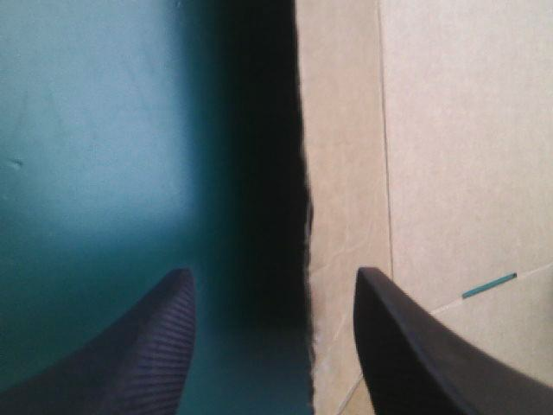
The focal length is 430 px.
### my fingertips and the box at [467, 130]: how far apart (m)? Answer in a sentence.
Distance from the claw tips to the box at [467, 130] is estimated at 0.184 metres.

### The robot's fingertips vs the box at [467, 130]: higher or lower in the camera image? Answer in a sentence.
The robot's fingertips are lower in the camera image.

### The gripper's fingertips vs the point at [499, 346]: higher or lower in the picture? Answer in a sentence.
The gripper's fingertips are higher in the picture.

